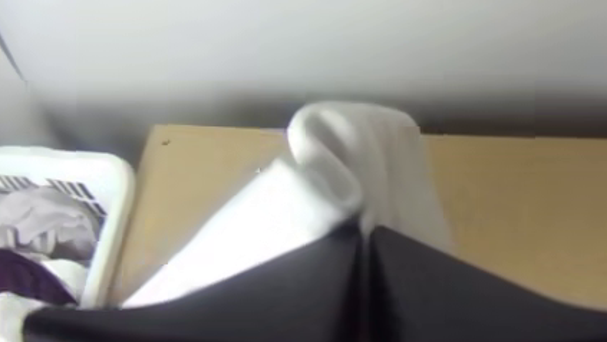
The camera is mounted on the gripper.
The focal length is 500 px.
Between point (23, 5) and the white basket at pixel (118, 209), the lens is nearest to the white basket at pixel (118, 209).
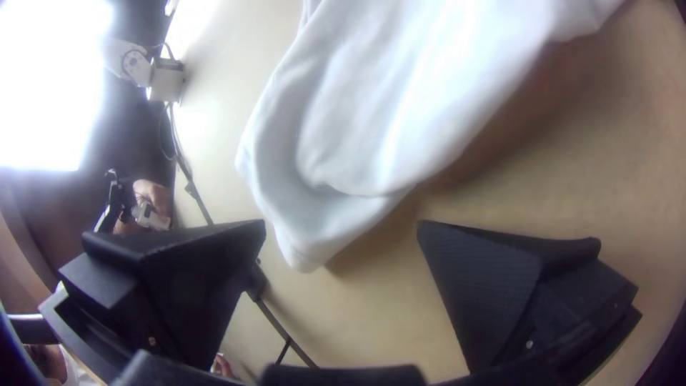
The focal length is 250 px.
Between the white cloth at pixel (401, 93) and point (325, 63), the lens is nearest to the white cloth at pixel (401, 93).
